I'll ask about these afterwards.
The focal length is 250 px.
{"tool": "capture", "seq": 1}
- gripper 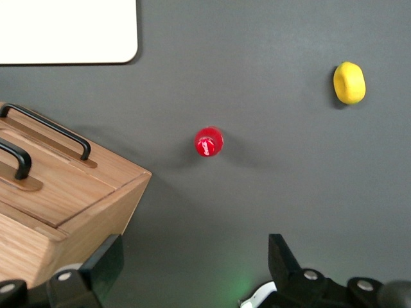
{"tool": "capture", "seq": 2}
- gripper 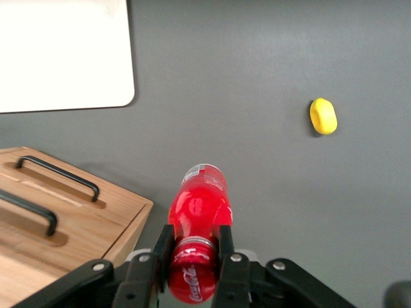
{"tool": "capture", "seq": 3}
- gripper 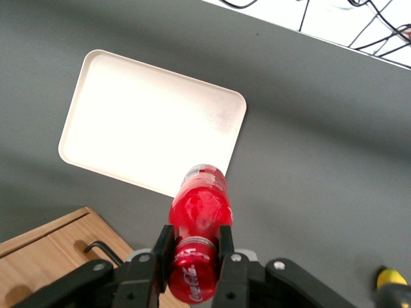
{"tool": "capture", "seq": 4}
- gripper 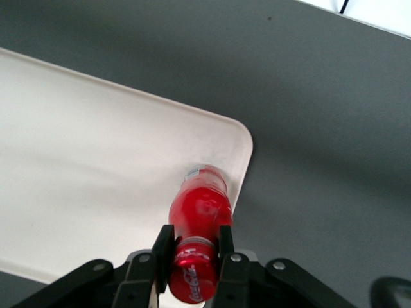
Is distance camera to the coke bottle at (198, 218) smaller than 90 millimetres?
No.

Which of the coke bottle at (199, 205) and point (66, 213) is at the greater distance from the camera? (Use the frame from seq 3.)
point (66, 213)

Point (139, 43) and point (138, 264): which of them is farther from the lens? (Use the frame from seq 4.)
point (139, 43)

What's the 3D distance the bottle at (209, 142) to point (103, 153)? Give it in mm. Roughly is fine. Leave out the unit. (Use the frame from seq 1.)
262

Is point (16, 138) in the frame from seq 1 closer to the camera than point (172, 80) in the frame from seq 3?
Yes.

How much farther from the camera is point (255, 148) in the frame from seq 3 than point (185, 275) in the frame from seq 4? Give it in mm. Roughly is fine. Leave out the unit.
448

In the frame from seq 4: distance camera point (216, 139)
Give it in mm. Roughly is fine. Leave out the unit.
322

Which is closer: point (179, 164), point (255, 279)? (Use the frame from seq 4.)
point (255, 279)

